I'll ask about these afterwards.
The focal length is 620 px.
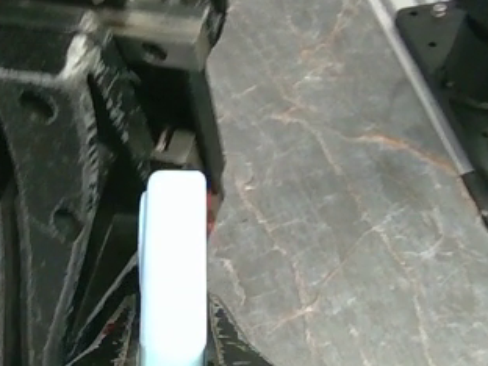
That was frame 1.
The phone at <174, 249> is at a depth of 111 millimeters.
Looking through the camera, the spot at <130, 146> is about 147 millimeters away.
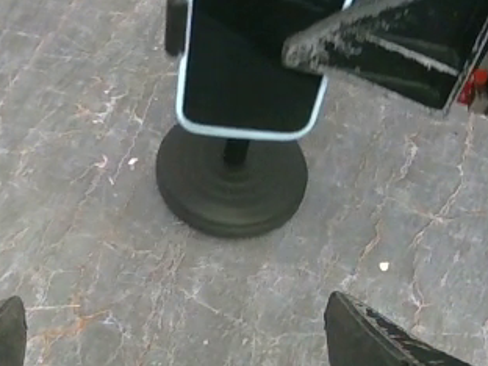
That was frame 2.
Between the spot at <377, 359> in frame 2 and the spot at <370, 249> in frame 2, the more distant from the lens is the spot at <370, 249> in frame 2.
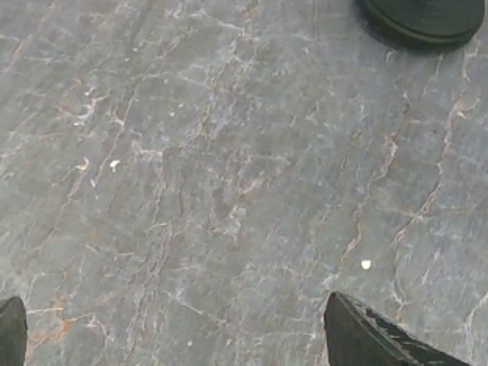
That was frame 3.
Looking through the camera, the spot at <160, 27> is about 551 millimeters away.
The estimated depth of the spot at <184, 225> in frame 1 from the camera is 114 millimeters.
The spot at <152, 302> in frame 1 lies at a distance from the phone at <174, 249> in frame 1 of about 11 millimeters.
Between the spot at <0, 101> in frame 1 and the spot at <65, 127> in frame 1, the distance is 15 millimeters.
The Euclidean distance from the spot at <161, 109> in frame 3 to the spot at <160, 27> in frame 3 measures 90 millimeters.
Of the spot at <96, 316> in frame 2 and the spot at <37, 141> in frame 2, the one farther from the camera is the spot at <37, 141> in frame 2.
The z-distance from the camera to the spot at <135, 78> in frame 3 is 520 millimeters.
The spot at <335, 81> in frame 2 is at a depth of 523 millimeters.
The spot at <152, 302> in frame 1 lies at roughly 105 millimeters from the camera.
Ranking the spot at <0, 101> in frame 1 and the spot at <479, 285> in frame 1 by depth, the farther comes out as the spot at <479, 285> in frame 1.
